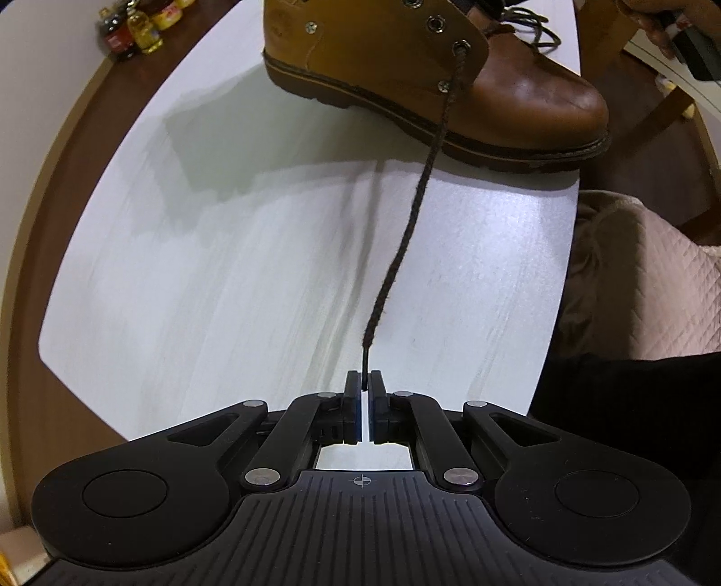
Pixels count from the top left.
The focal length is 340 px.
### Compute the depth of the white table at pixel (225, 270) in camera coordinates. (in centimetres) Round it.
21

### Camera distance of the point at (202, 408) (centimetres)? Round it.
19

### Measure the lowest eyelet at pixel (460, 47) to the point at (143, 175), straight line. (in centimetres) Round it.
25

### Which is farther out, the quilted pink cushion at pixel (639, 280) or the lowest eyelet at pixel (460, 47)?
quilted pink cushion

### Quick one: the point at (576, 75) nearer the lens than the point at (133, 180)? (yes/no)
Yes.

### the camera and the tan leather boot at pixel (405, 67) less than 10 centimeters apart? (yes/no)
No.

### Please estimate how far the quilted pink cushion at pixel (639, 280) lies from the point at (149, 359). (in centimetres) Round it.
68

